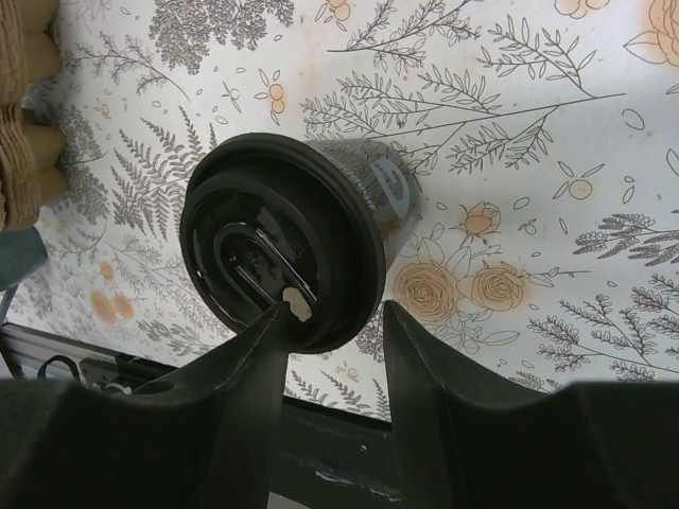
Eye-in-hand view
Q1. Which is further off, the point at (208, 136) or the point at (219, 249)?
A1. The point at (208, 136).

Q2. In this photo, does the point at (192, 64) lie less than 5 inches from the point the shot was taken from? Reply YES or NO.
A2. NO.

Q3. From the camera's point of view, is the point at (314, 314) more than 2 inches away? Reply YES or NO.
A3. YES.

